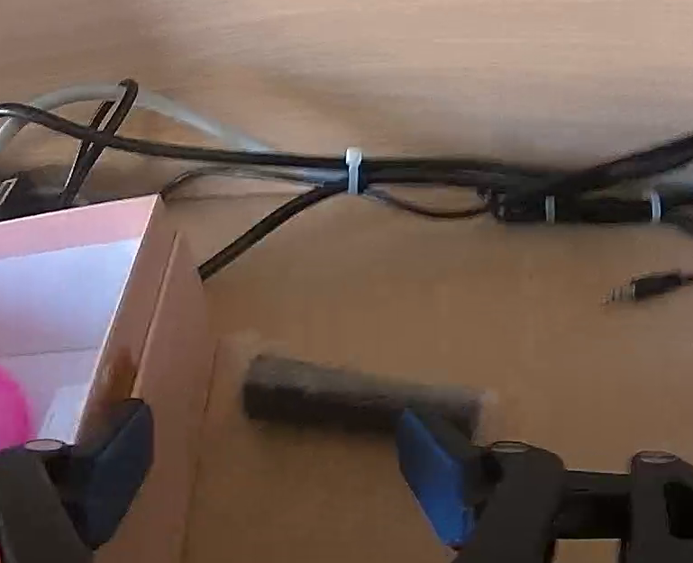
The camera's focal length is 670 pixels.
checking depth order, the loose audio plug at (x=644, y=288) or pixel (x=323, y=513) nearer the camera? Pixel (x=323, y=513)
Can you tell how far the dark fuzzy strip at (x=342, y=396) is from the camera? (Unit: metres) ~0.20 metres
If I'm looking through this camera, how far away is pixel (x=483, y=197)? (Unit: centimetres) ~29 centimetres
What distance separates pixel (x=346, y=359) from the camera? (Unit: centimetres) ~24 centimetres
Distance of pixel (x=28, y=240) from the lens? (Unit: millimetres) ~217 millimetres
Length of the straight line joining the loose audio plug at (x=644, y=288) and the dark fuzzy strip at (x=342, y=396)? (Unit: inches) ~5 inches
